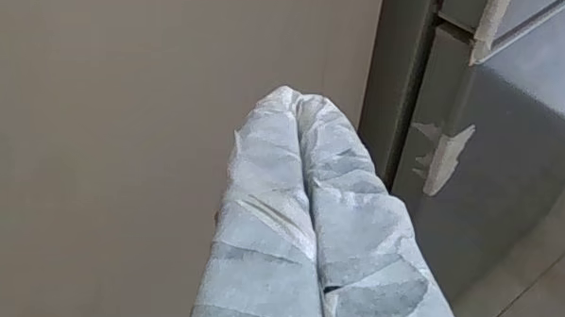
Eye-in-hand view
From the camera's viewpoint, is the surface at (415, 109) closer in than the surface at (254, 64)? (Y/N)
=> N
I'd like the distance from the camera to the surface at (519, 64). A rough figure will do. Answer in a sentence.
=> In this image, the depth of the surface at (519, 64) is roughly 61 cm.
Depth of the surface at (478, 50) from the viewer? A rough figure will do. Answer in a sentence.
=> From where the picture was taken, the surface at (478, 50) is about 54 cm away.
